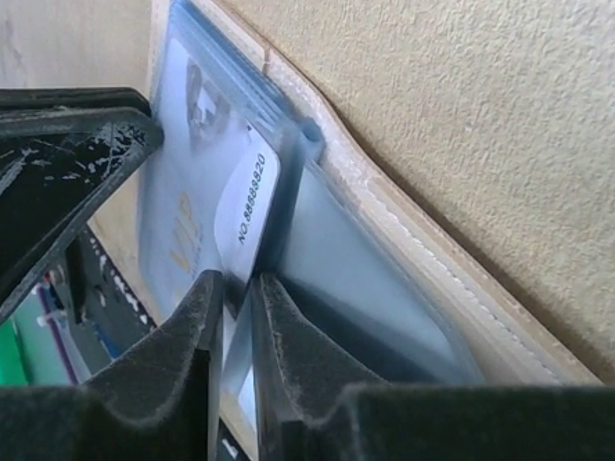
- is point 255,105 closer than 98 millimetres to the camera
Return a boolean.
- False
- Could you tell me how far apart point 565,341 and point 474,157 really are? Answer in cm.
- About 3.0 centimetres.
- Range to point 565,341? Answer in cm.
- 9.2 centimetres or so.
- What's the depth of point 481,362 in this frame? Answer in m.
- Point 481,362 sits about 0.105 metres away.
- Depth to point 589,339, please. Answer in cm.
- That's 8.9 centimetres.
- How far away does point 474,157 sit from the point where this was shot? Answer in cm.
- Looks like 9.6 centimetres.
